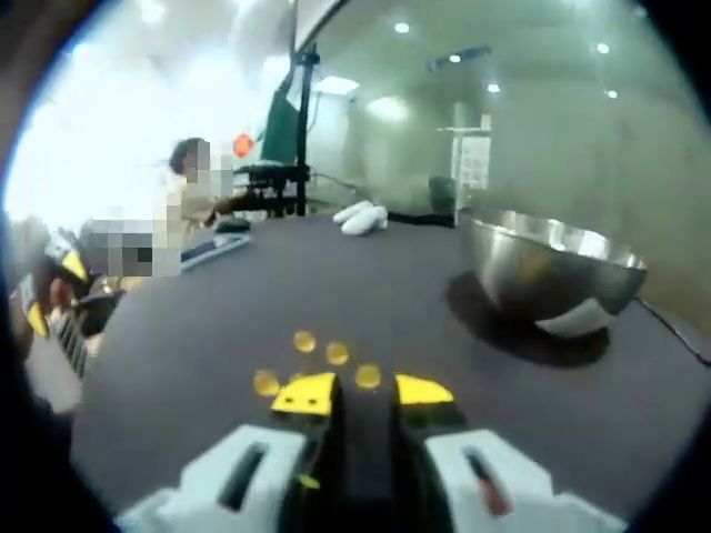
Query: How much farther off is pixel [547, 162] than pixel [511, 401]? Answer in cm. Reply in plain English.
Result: My estimate is 25.0 centimeters.
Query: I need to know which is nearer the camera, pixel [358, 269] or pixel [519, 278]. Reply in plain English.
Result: Pixel [519, 278] is in front.
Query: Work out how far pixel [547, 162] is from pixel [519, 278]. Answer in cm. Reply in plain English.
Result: They're about 44.3 centimeters apart.
